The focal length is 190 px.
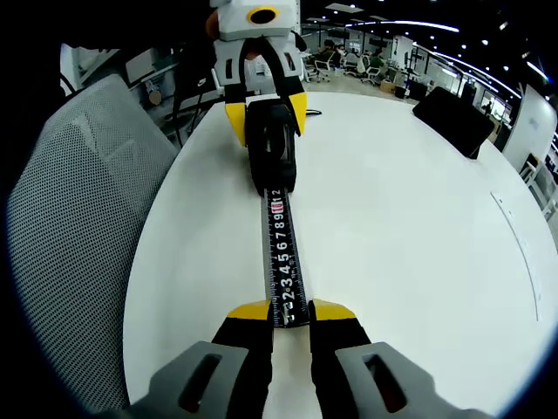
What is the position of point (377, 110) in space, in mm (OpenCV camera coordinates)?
(231, -260, 371)

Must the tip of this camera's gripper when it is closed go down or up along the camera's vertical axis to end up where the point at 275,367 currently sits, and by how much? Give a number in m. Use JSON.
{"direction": "down", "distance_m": 0.044}

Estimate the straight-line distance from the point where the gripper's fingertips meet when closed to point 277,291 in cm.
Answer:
1.3

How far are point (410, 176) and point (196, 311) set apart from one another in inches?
11.41

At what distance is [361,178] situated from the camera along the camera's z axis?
208 mm

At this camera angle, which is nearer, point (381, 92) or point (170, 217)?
point (170, 217)

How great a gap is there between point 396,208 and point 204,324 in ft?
0.70

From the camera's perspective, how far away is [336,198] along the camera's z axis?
189 millimetres

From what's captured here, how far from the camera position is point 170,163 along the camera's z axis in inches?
10.16

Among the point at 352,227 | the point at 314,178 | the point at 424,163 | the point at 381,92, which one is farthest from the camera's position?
the point at 381,92

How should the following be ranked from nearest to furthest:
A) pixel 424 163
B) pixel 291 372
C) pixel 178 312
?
pixel 291 372 < pixel 178 312 < pixel 424 163

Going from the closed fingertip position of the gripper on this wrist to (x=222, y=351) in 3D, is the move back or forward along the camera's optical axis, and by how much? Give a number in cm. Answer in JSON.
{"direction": "back", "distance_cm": 7.5}

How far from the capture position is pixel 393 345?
3.80 inches

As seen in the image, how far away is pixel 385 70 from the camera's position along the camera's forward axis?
3.17 meters

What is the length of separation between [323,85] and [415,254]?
13.435 feet

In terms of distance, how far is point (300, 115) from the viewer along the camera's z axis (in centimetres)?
17.8

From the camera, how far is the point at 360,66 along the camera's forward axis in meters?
3.44

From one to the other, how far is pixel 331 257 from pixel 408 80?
5313mm

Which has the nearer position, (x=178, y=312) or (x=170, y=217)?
(x=178, y=312)

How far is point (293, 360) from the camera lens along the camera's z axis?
0.10 metres

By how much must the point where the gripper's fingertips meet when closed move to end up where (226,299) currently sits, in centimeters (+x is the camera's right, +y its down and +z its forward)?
(-5.1, 0.5, 0.2)

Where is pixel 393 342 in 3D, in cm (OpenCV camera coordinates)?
(8.2, 9.8, 9.8)

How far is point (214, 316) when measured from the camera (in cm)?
11.9

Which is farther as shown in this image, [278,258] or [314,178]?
[314,178]

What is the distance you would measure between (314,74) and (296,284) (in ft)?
15.52

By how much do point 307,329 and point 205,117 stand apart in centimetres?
46.0

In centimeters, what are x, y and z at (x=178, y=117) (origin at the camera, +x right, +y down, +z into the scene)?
(-84.0, -75.2, 111.8)
